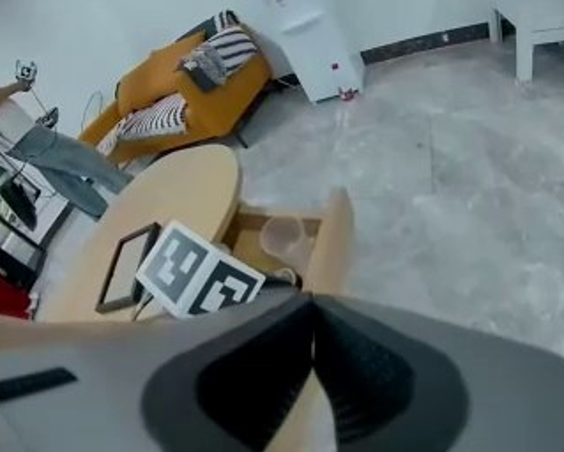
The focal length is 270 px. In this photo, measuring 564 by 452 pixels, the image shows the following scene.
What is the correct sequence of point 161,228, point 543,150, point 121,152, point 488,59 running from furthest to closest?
point 121,152, point 488,59, point 543,150, point 161,228

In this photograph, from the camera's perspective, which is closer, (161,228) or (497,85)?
(161,228)

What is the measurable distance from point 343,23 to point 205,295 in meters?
1.49

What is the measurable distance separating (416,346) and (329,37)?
4.095 feet

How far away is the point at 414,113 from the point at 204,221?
916 mm

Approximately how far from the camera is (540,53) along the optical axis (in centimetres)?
68.5

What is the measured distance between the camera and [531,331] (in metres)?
0.42

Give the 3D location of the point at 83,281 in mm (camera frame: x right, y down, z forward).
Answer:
(-422, 133, 529)

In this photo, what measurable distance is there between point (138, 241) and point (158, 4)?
69.04 inches

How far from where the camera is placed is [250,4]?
119.1 cm

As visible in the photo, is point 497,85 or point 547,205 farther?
point 497,85

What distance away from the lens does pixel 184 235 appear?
23.6 cm

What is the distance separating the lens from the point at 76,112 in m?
2.65

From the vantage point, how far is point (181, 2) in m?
1.28

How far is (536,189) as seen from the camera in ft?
1.74

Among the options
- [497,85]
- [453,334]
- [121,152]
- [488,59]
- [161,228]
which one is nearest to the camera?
[453,334]

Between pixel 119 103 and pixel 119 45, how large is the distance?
47.1 cm

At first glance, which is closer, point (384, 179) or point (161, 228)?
point (161, 228)

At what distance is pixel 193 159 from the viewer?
0.57 meters

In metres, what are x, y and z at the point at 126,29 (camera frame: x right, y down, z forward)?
(-1.222, -1.382, 1.541)

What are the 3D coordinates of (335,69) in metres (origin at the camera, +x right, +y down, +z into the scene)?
(0.227, -0.698, 1.049)

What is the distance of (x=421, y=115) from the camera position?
88.8cm

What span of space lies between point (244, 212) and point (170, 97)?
52.72 inches
